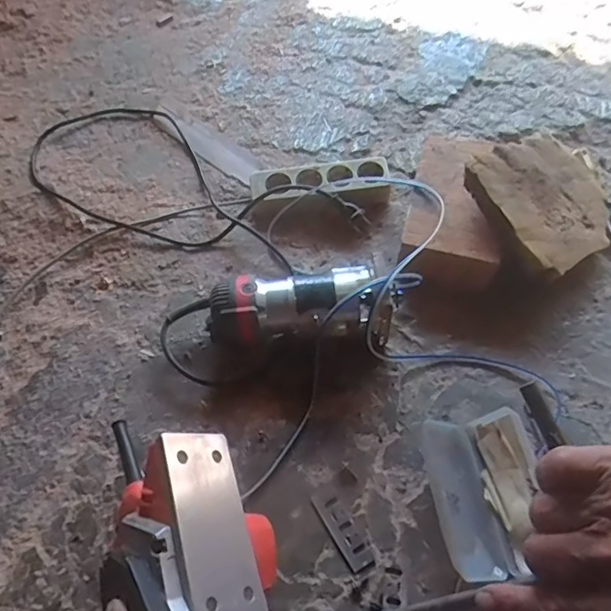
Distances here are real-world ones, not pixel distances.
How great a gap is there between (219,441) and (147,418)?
148 millimetres

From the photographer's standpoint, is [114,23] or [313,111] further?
[114,23]

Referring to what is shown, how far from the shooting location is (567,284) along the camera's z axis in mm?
674

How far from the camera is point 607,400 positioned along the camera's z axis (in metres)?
0.61

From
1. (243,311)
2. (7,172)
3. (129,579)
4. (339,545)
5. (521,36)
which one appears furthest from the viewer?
(521,36)

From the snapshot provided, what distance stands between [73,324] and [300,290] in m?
0.30

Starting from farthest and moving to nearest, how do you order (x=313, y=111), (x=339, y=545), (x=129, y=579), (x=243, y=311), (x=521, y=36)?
(x=521, y=36)
(x=313, y=111)
(x=243, y=311)
(x=339, y=545)
(x=129, y=579)

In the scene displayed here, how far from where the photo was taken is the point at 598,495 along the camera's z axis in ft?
0.86

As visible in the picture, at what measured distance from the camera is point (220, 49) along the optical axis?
3.291 ft

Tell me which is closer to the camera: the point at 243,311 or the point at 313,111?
the point at 243,311

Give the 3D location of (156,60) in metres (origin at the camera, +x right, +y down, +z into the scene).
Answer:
(-0.274, -0.451, 0.989)

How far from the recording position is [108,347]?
65.5 centimetres

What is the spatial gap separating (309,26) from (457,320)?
655mm

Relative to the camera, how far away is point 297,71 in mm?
965

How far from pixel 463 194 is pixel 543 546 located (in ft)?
1.64

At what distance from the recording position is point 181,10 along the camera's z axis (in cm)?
108.6

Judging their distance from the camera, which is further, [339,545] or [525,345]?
[525,345]

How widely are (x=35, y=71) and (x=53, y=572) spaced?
83.0cm

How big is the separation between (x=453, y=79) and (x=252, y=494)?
0.79 metres

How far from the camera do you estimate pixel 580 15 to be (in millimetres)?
1070

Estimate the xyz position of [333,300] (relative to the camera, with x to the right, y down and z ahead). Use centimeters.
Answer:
(3.2, -0.6, 60.6)

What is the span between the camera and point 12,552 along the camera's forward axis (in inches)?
20.96

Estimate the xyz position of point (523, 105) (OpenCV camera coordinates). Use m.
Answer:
(0.373, -0.343, 0.918)
